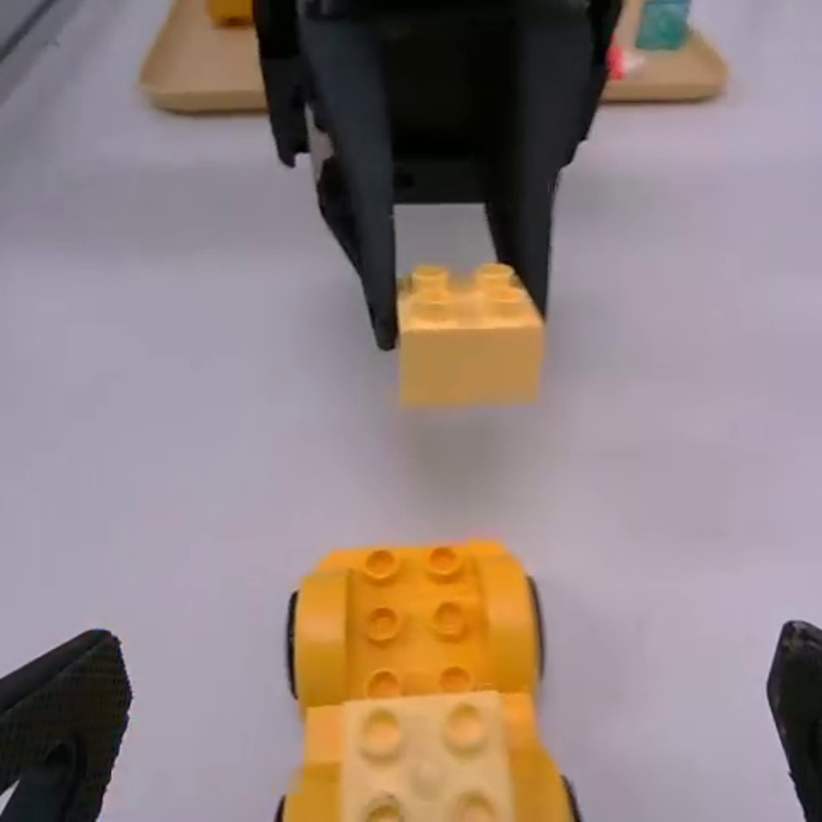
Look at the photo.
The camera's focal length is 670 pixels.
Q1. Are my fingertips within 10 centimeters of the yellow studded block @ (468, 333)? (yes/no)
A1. Yes.

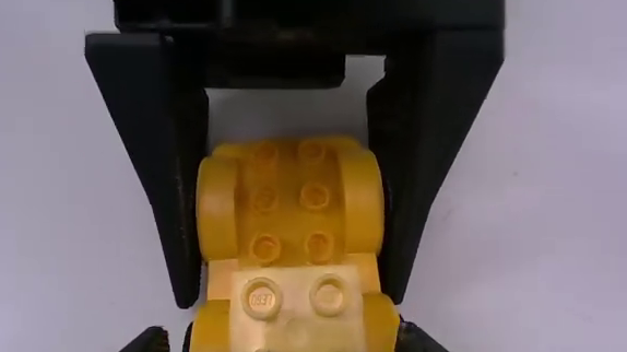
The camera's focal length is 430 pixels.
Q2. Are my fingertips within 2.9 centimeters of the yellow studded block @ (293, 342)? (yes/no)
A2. Yes.

